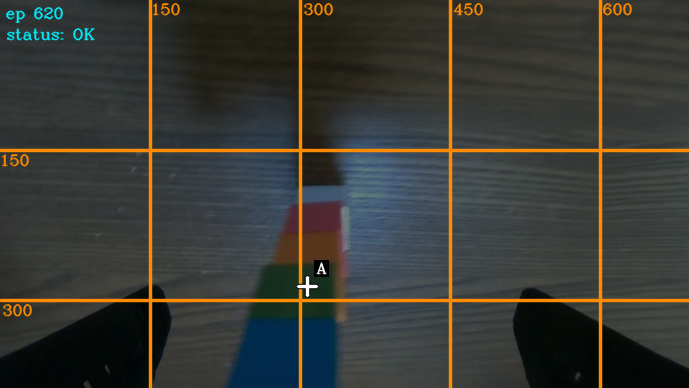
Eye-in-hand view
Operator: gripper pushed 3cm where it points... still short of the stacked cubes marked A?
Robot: No.
